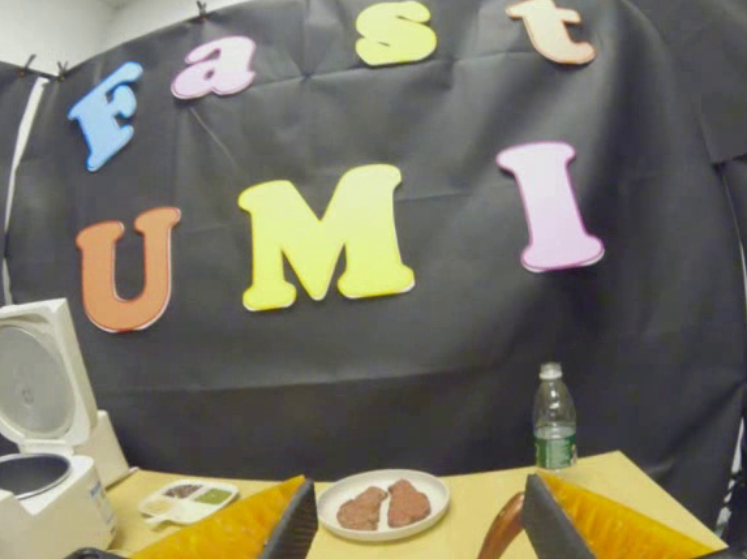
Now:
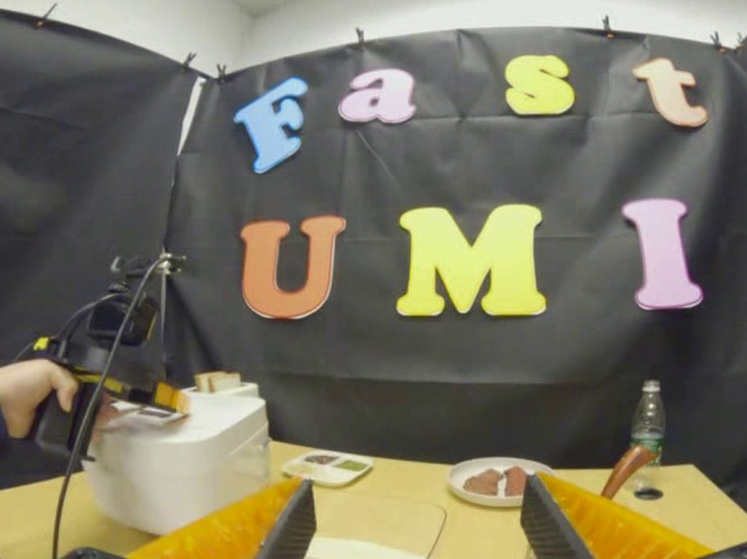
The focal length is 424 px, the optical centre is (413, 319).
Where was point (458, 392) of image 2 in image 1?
[325, 395]
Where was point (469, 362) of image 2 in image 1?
[336, 357]
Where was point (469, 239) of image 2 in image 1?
[318, 211]
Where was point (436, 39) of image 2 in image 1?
[282, 0]
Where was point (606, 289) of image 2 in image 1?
[486, 253]
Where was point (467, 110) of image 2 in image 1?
[312, 68]
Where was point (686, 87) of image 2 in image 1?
[569, 25]
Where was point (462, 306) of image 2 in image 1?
[316, 292]
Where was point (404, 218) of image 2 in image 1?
[243, 197]
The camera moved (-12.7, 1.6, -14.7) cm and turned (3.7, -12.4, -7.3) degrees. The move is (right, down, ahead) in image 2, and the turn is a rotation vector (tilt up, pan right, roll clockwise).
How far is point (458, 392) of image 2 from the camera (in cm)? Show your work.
Match in image 1: (325, 395)
Lens distortion: too large to triangulate
Estimated depth ≈ 97.9 cm
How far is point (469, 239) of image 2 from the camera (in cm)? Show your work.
Match in image 1: (318, 211)
Lens distortion: too large to triangulate
Estimated depth ≈ 101.8 cm
